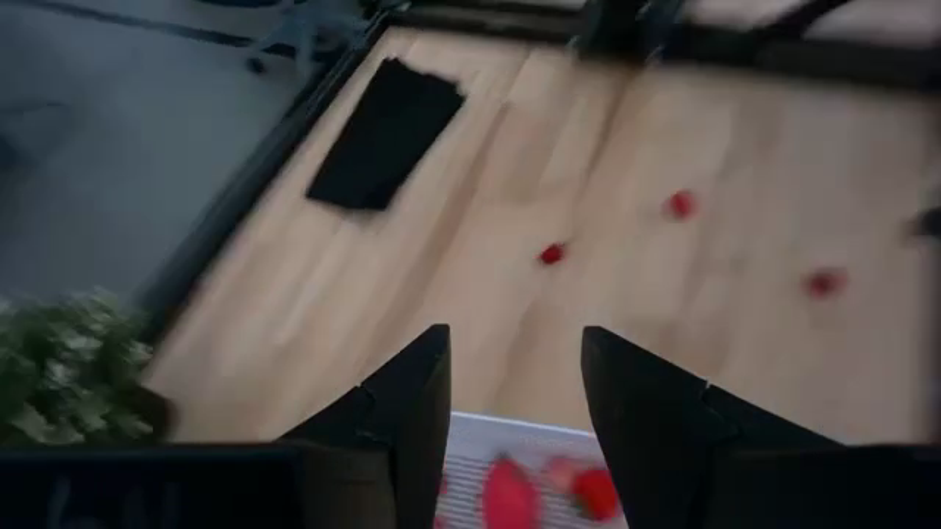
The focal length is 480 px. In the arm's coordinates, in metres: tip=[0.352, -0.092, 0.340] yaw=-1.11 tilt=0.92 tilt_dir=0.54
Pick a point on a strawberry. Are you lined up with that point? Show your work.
Strawberry: pixel (510, 492)
Spot straight below the gripper: (532, 507)
Error right in the image ≈ -0.015 m
Error up in the image ≈ 0.010 m
Image right, in the arm's axes = (cos(yaw), sin(yaw)) = (cos(-1.11), sin(-1.11)) = (0.445, -0.896)
Image up, in the arm's axes = (-sin(yaw), cos(yaw)) = (0.896, 0.445)
Move = error right × image right + error up × image up = -0.015 × (0.445, -0.896) + 0.010 × (0.896, 0.445) = (0.002, 0.018) m
Target = tip + move = (0.352, -0.092) + (0.002, 0.018) = (0.354, -0.074) m
Distance to move = √(0.002² + 0.018²) = 0.018 m
Lined up (within 0.02 m)? 0.018 < 0.02, so yes
